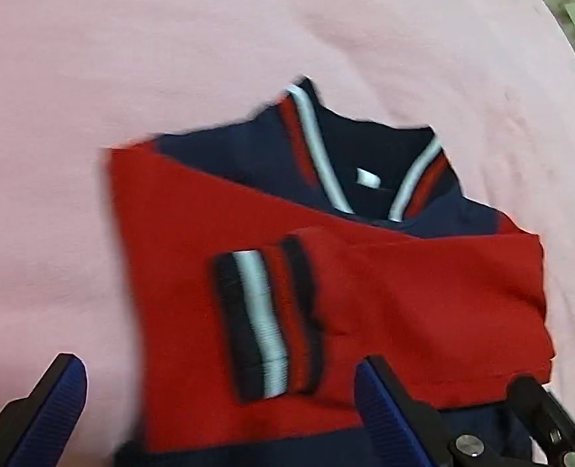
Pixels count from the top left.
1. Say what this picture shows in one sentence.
The picture shows a folded red and navy garment with striped trim on a pink cloth surface, seen between dark gripper fingers.
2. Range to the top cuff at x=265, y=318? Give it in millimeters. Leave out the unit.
150
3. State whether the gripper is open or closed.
The gripper is open.
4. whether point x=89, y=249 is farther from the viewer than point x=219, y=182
no
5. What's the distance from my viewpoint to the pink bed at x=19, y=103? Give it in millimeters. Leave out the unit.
148
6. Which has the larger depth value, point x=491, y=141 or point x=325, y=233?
point x=491, y=141
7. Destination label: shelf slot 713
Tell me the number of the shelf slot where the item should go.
It should go in shelf slot 713.
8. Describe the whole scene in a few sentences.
A red and navy garment lies folded on a pale pink fabric surface, with its collar toward the top and a sleeve folded across the front. The collar and cuff have light and red stripes. Dark gripper fingers show at the lower left and lower right edges.
